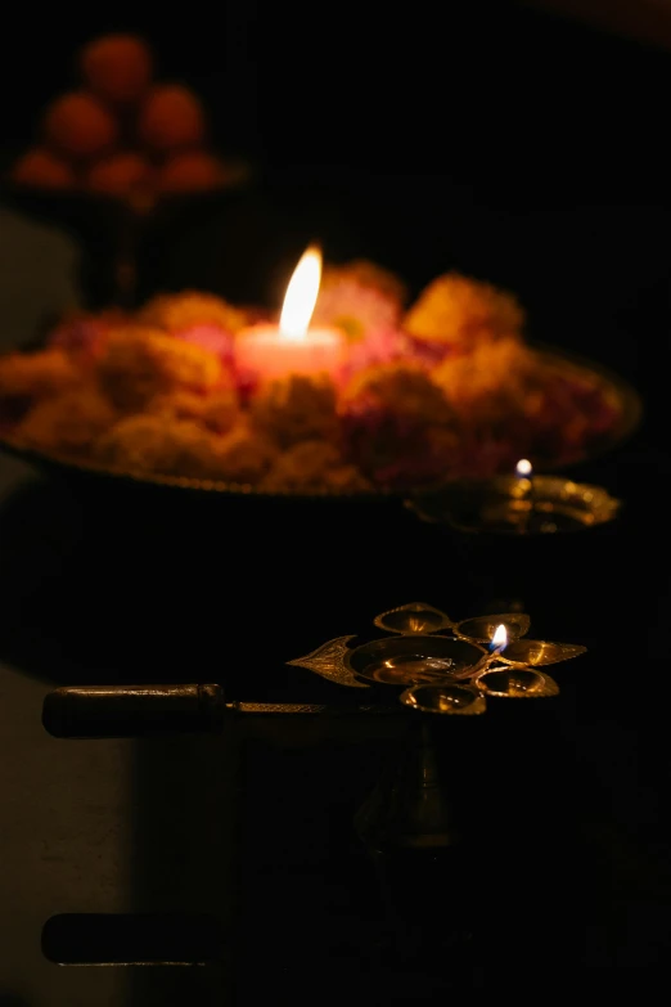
Tell me how wide the small lamp flame at (x=301, y=295) is. In centimeters, please. Answer: 1.4 cm.
In the real world which is larger: the long metal handle at (x=179, y=711) or the small lamp flame at (x=301, y=295)? Answer: The long metal handle.
